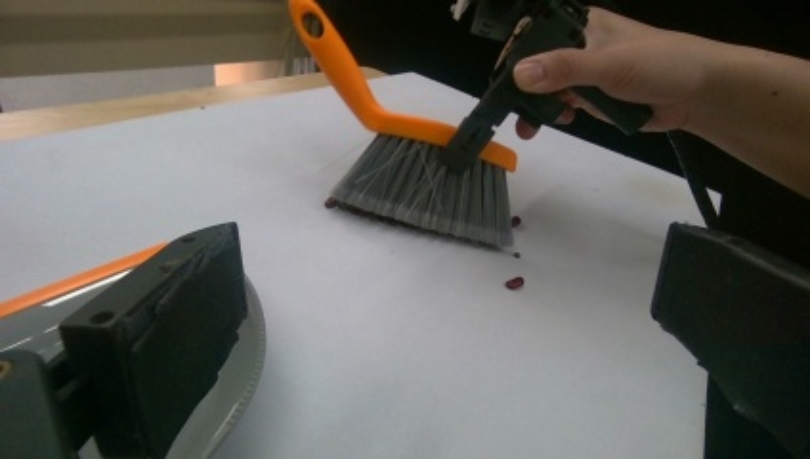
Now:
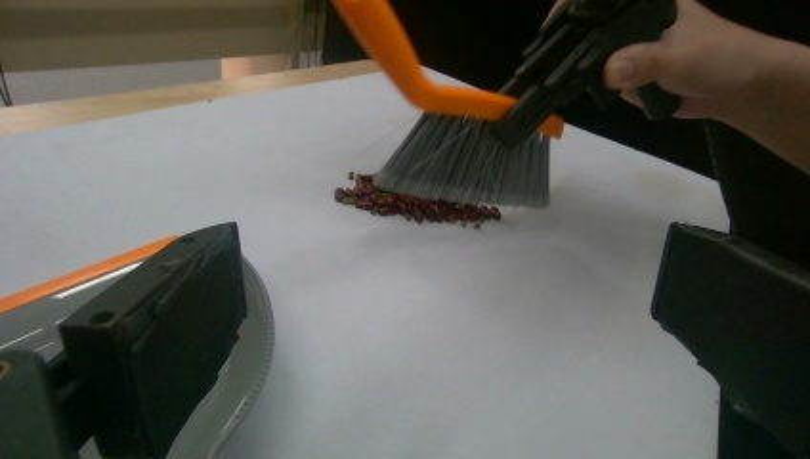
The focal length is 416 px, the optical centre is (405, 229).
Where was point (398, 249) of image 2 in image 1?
[389, 255]
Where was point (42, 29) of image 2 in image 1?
[34, 35]
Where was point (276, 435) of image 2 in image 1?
[266, 441]
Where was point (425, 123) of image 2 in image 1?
moved
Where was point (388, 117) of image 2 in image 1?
hidden
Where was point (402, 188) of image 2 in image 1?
moved
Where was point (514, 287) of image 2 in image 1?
[504, 293]
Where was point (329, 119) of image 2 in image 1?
[322, 126]
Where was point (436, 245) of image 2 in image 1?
[427, 251]
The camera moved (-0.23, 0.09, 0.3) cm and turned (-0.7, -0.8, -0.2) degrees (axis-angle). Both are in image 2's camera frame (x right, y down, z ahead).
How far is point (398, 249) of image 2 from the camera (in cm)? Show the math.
In image 1: (389, 255)
Lens distortion: small
With the camera's turn undone = (389, 255) rotated by (0.7, 0.8, 0.2) degrees = (395, 250)
Shift in x = 395 − 398 = -3 px, too small to triangulate
Depth ≈ 29.6 cm
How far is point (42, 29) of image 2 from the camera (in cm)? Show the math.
In image 1: (34, 35)
Lens distortion: small
With the camera's turn undone = (34, 35) rotated by (0.7, 0.8, 0.2) degrees = (43, 30)
Shift in x = 43 − 42 = 1 px, too small to triangulate
Depth ≈ 116.2 cm
